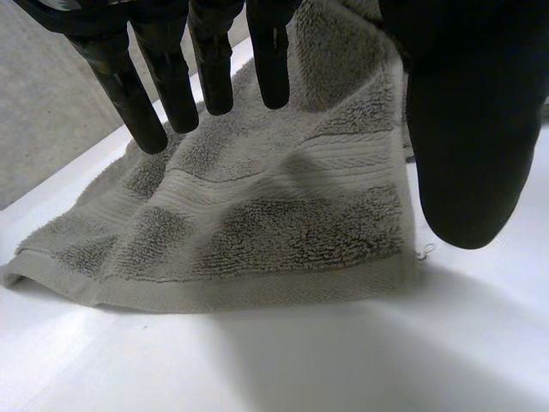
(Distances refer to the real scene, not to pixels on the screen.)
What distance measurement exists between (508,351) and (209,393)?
13.0 centimetres

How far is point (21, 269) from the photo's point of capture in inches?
9.43

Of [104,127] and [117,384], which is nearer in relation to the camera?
[117,384]

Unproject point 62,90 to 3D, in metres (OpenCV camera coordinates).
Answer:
(-0.383, -0.212, 0.599)

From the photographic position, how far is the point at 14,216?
503 mm

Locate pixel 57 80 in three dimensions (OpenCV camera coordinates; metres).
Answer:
(-0.386, -0.228, 0.592)

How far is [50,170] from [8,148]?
0.070m

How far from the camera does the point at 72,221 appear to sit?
0.889ft

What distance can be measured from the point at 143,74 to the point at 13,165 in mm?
288

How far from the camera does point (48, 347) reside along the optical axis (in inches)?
8.22

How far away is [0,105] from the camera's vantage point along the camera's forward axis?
554 millimetres

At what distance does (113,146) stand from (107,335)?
42.7 cm

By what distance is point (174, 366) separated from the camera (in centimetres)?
17.0

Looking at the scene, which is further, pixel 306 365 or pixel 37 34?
pixel 37 34

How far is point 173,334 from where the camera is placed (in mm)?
184

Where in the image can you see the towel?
(283, 223)

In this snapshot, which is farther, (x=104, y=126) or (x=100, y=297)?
(x=104, y=126)

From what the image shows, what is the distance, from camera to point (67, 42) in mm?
589
